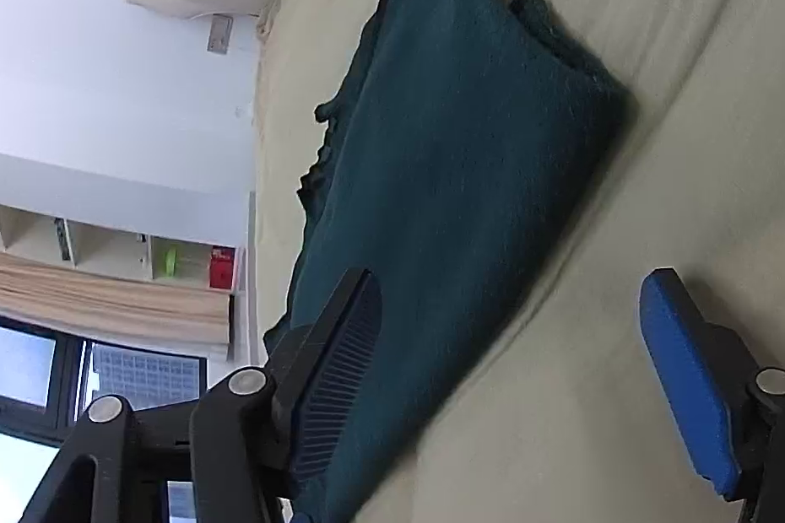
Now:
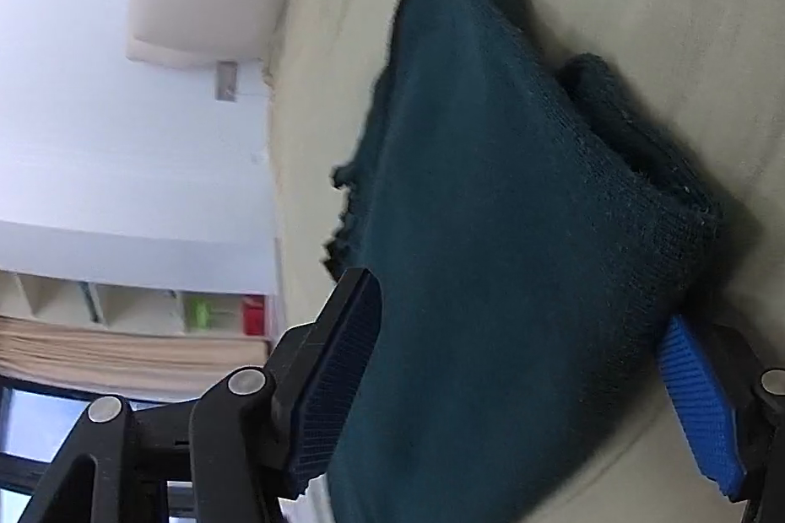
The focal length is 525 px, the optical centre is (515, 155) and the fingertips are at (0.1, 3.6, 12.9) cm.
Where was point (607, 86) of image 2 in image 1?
[540, 13]
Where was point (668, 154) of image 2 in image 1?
[580, 57]
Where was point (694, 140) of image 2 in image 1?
[597, 50]
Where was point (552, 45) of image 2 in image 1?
out of view
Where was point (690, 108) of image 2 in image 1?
[596, 28]
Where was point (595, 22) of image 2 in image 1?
out of view
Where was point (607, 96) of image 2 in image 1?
[540, 19]
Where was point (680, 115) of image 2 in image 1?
[589, 34]
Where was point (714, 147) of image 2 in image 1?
[610, 54]
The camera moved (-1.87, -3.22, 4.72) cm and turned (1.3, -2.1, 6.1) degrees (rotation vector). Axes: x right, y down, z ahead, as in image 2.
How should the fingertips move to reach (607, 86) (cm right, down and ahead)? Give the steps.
In image 1: (540, 13)
Lens distortion: small
Corrected for the turn = (540, 13) rotated by (-1.3, 2.1, -6.1) degrees = (545, 23)
Shift in y = 23 - 86 = -63 px
Pixels from centre = 23 - 155 = -132 px
Depth = (focal length * move down - pixels from centre * move ahead) / shift = (525 * (-3.22) - (-132) * 4.72) / (-63) = (-1690.5 - (-623.04)) / (-63) = -1067.46 / (-63) = 16.9 cm
Right of the camera = (x - centre x) * depth / focal length = (607 - 515) * 16.9 / 525 = 3.0 cm
Down from the camera = (y - centre y) * depth / focal length = (86 - 155) * 16.9 / 525 = -2.2 cm
From the fingertips = (right, down, depth) - fingertips = (3.0, -2.2, 16.9) - (0.1, 3.6, 12.9) = (2.9, -5.8, 4.0) cm
Is that point where the fingertips would close? no
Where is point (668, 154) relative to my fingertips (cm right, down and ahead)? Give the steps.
In image 1: (580, 57)
Lens distortion: small
Corrected for the turn = (580, 57) rotated by (-1.3, 2.1, -6.1) degrees = (589, 61)
Shift in y = 61 - 154 = -93 px
Pixels from centre = 61 - 155 = -94 px
Depth = (focal length * move down - pixels from centre * move ahead) / shift = (525 * (-3.22) - (-94) * 4.72) / (-93) = (-1690.5 - (-443.68)) / (-93) = -1246.82 / (-93) = 13.4 cm
Right of the camera = (x - centre x) * depth / focal length = (668 - 515) * 13.4 / 525 = 3.9 cm
Down from the camera = (y - centre y) * depth / focal length = (154 - 155) * 13.4 / 525 = 0.0 cm
From the fingertips = (right, down, depth) - fingertips = (3.9, 0.0, 13.4) - (0.1, 3.6, 12.9) = (3.8, -3.6, 0.5) cm
Is that point where the fingertips would close? no
